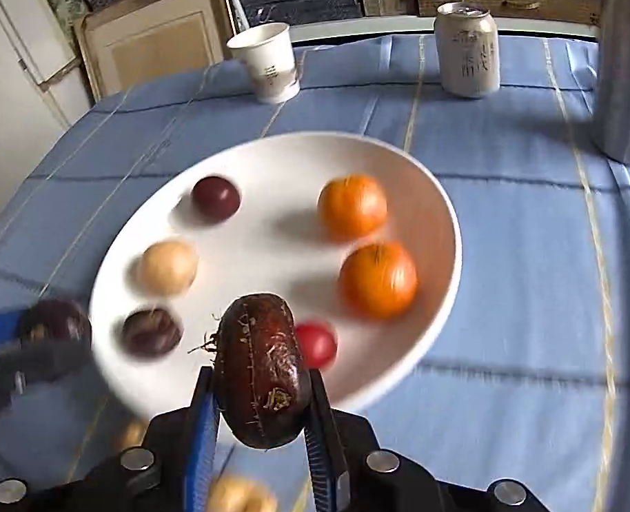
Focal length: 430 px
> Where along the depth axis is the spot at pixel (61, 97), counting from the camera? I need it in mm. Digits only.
1322
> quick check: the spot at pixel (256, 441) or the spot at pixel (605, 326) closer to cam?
spot at pixel (256, 441)
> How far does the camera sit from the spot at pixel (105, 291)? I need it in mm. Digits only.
286
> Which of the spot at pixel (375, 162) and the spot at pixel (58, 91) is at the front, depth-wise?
spot at pixel (375, 162)
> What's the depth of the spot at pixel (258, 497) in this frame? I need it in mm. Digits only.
178
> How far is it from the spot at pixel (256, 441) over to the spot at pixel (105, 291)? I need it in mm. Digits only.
230
